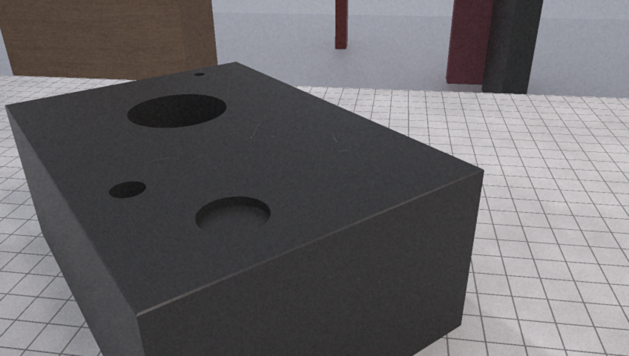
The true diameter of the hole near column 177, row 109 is 4.7 cm.
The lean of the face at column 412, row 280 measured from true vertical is 0°.
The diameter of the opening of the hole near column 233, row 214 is 2.4 cm.
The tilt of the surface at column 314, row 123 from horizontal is 0°.
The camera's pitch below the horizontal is 27°.
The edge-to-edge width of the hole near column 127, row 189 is 1.2 cm.
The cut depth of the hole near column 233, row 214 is 0.3 cm.
